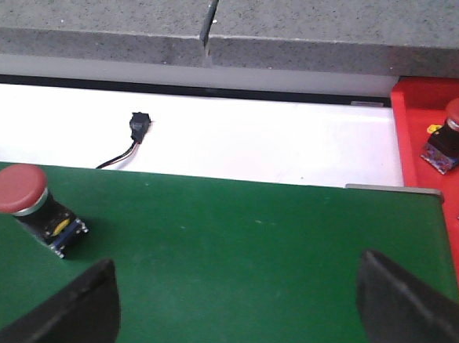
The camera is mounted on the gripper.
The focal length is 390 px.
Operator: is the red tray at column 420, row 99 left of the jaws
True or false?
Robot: false
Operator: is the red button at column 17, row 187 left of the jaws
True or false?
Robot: true
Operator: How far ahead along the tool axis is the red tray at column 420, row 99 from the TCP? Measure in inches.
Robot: 14.1
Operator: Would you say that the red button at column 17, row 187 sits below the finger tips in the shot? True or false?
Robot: false
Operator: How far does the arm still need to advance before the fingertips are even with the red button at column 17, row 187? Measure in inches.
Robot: 5.0
